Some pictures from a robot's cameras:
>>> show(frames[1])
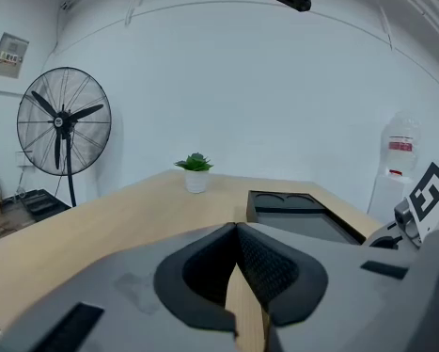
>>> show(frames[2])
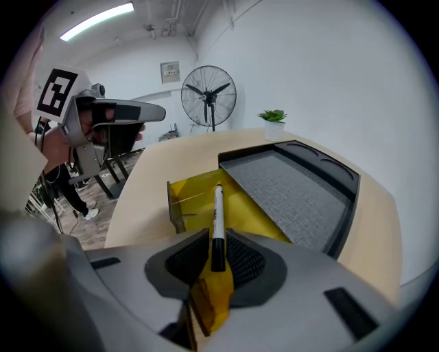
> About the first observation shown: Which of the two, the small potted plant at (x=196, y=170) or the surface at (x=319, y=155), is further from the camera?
surface at (x=319, y=155)
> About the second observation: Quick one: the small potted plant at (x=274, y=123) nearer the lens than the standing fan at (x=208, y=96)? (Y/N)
Y
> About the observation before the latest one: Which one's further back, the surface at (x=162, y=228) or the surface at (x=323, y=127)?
surface at (x=323, y=127)
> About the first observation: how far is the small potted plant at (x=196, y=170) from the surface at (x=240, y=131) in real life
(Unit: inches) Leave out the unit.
17.6
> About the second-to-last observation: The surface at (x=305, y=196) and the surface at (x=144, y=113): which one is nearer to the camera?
surface at (x=305, y=196)
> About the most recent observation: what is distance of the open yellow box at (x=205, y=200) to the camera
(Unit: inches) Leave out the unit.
7.4
